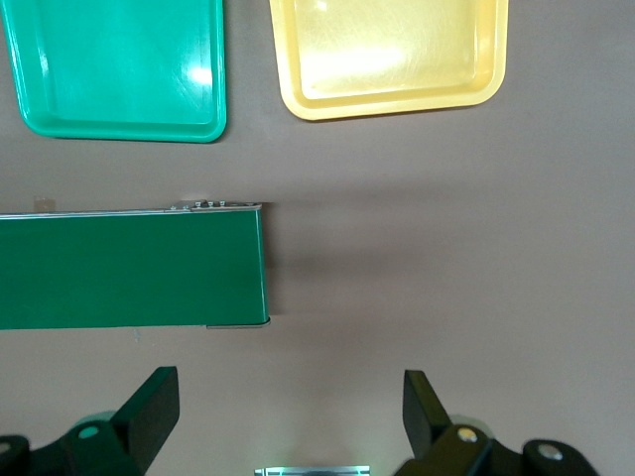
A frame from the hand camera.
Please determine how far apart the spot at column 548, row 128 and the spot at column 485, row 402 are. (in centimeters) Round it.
I get 42 centimeters.
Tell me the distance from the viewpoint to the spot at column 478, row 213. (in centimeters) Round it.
52 centimeters from the camera.
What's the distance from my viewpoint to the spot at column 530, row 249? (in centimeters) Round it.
53 centimeters or so.
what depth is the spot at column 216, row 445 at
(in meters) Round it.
Estimated at 0.64 meters.
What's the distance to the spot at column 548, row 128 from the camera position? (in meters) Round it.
Depth: 0.49 meters.
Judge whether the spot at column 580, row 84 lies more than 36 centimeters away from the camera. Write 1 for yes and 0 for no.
1
